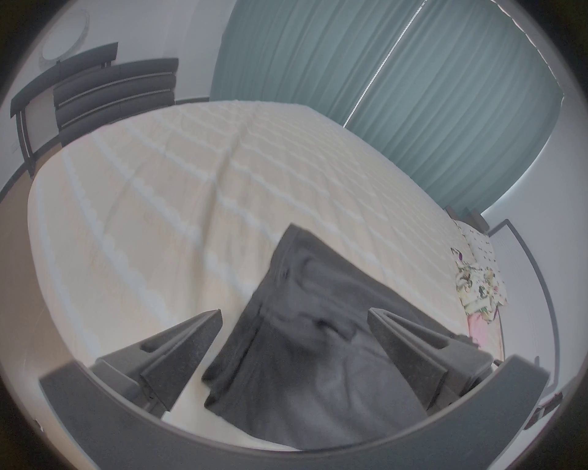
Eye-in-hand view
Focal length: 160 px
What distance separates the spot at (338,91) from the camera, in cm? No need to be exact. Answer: Around 105 cm.
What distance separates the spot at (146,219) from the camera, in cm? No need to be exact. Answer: Around 14 cm.
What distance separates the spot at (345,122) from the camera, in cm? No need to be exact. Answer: Around 121 cm.
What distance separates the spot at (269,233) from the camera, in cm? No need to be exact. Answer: Around 20 cm.
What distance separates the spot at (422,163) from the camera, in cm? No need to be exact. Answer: Around 113 cm.
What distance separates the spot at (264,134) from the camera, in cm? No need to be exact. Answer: Around 37 cm.
